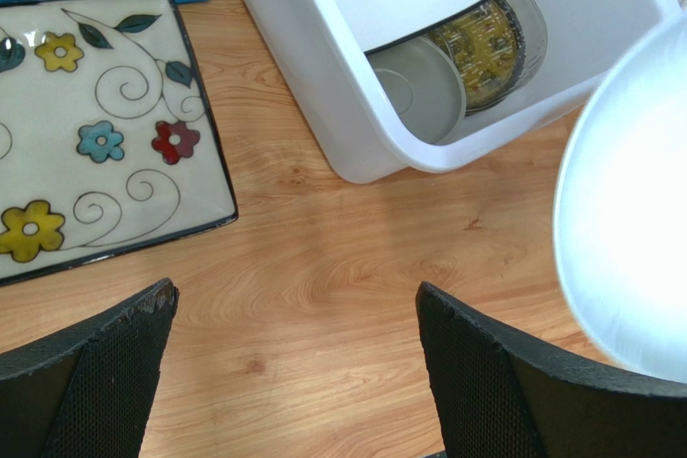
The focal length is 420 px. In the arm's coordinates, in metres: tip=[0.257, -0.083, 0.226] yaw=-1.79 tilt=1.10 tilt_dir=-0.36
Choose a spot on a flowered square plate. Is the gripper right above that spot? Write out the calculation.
Flowered square plate: pixel (61, 145)
Where the gripper would land: (228, 310)
Error right in the image ≈ -0.138 m
Error up in the image ≈ 0.125 m
Image right, in the arm's axes = (cos(yaw), sin(yaw)) = (cos(-1.79), sin(-1.79)) = (-0.217, -0.976)
Image up, in the arm's axes = (-sin(yaw), cos(yaw)) = (0.976, -0.217)
Move = error right * image right + error up * image up = -0.138 * (-0.217, -0.976) + 0.125 * (0.976, -0.217) = (0.152, 0.108) m
New position = tip + move = (0.257, -0.083) + (0.152, 0.108) = (0.409, 0.025) m
Length of the move = sqrt(0.152^2 + 0.108^2) = 0.186 m
Lined up (within 0.02 m)? 0.186 >= 0.02, so no
